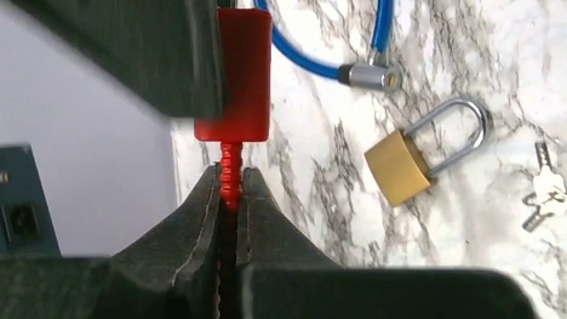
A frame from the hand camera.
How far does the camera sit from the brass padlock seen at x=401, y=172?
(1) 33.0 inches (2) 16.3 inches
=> (2)
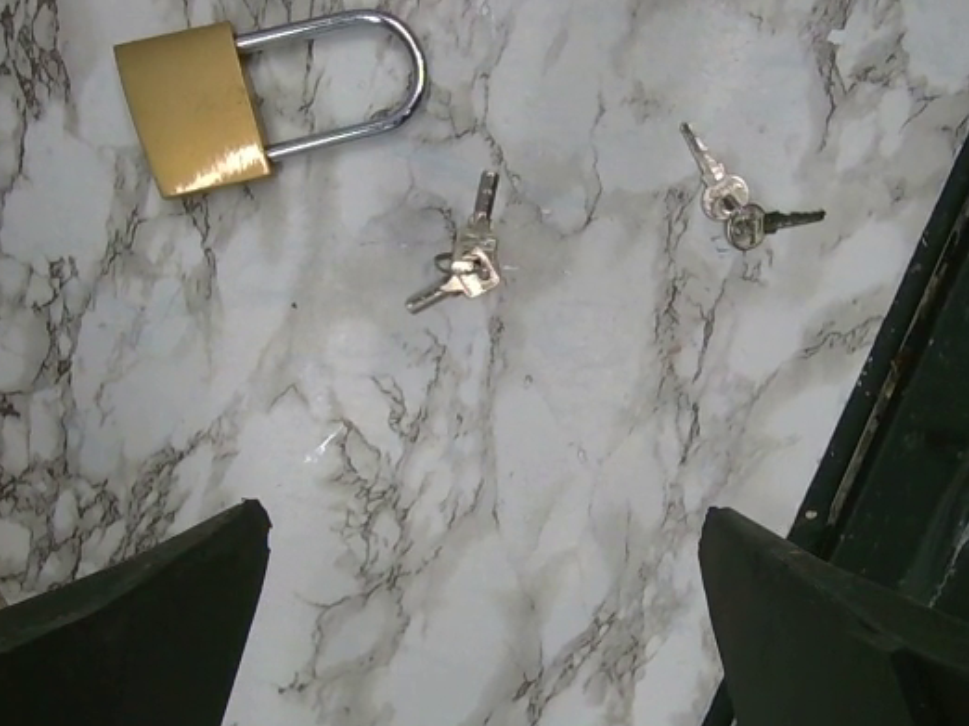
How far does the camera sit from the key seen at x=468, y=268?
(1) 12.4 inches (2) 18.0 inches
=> (1)
